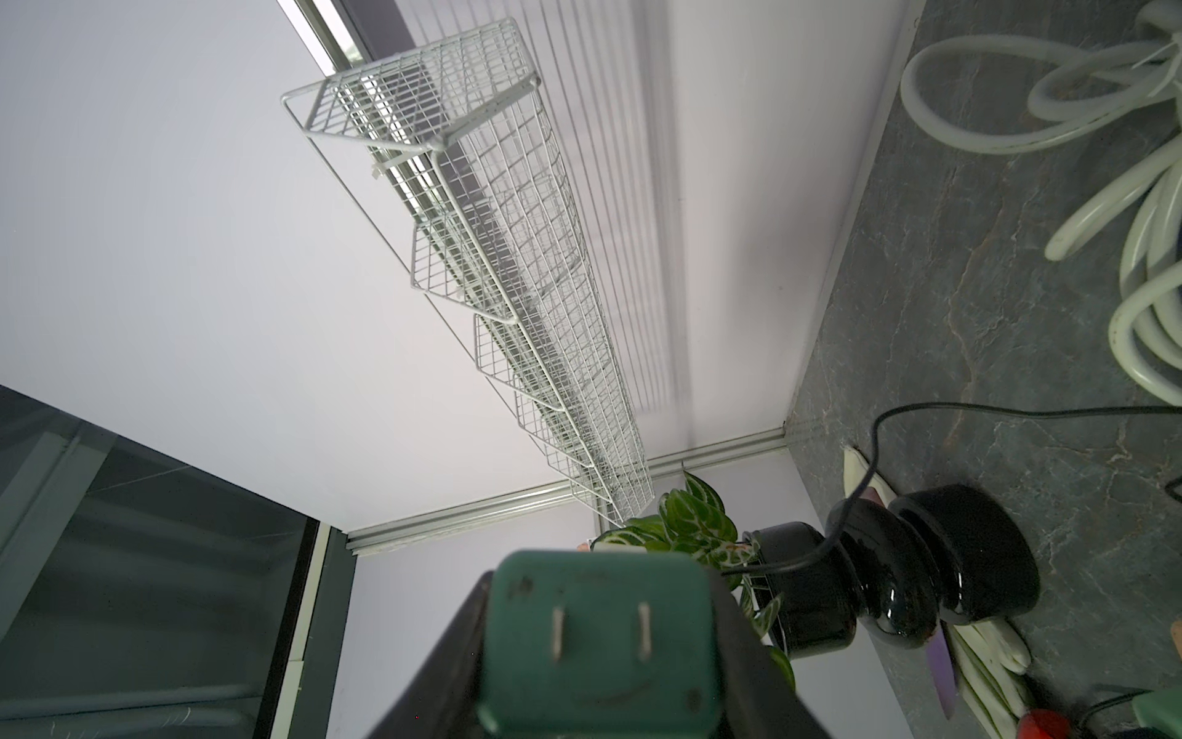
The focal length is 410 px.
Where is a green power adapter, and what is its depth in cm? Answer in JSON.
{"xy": [601, 660], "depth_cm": 6.8}
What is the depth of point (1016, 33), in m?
0.223
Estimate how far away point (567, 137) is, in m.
0.358
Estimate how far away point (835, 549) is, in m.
0.327
